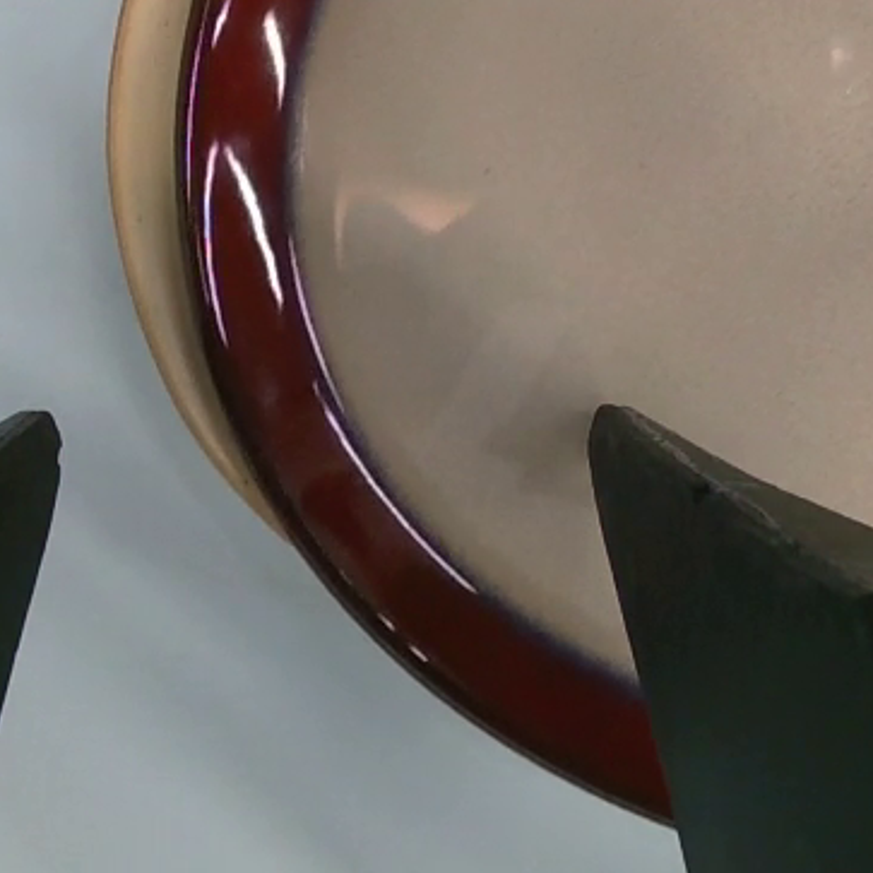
Operator: Hey, is the hand aimed at the plate at (643, 75) to within about 40mm? (Y/N)
Robot: N
Operator: If the gripper moves 20mm in the direction it points, is it still short of the plate at (643, 75), or not? (Y/N)
Robot: Y
